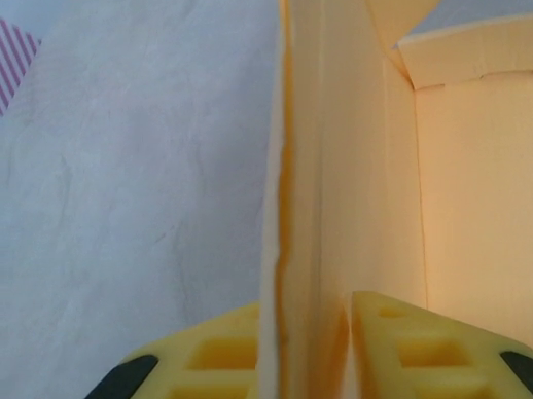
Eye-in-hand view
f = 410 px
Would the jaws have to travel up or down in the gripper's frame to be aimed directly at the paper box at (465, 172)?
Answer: down
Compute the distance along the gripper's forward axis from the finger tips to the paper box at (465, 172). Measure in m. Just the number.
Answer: 0.114
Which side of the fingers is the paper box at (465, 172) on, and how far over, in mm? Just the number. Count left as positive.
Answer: -72
